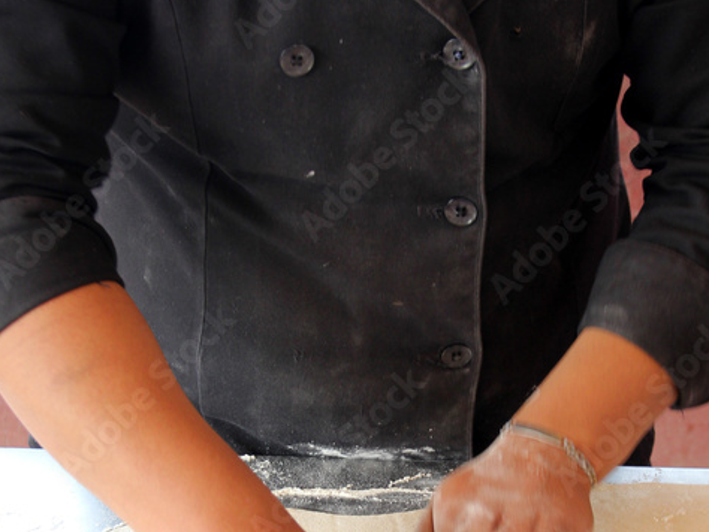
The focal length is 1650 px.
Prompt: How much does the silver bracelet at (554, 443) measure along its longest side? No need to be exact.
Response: 7 cm

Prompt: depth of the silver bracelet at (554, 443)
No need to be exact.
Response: 113 cm

